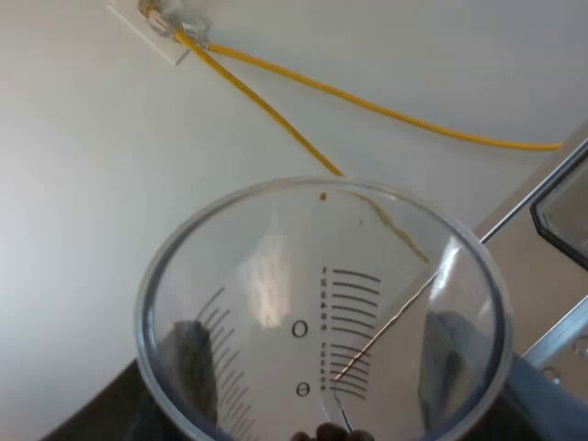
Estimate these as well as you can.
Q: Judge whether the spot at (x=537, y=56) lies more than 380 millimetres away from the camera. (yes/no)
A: Yes.
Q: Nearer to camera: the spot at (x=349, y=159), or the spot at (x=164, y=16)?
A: The spot at (x=164, y=16).
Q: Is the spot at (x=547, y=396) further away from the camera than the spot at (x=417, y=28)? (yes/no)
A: No.
